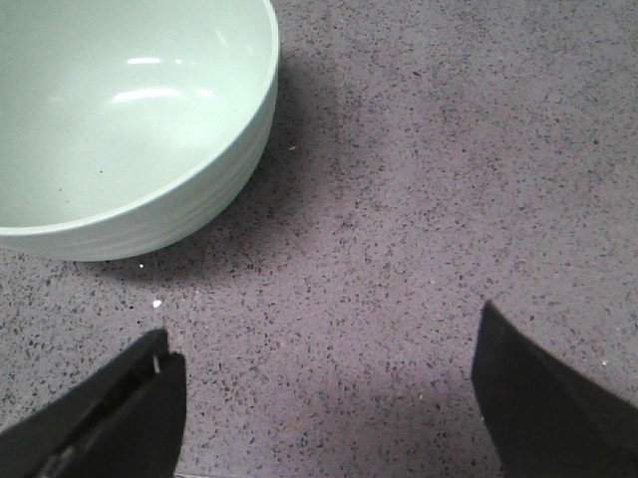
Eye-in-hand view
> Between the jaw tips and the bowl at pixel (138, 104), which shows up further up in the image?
The bowl at pixel (138, 104)
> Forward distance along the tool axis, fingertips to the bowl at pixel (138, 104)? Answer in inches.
Approximately 9.6 inches
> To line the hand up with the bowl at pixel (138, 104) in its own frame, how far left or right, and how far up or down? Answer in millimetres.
Left by 126 millimetres, up by 32 millimetres
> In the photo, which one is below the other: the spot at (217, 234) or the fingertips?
The fingertips
